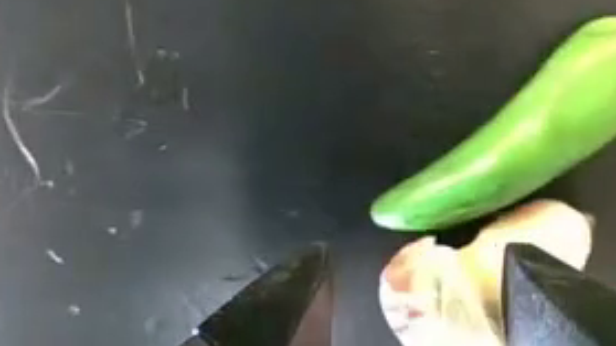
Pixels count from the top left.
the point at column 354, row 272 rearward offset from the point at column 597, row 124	2.0 cm
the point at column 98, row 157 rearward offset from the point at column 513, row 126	2.2 cm
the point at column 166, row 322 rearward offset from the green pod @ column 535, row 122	2.8 cm
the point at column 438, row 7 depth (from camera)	11.3 cm
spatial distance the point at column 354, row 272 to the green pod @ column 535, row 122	4.1 cm
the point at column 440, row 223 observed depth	11.3 cm
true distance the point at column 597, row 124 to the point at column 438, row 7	3.1 cm
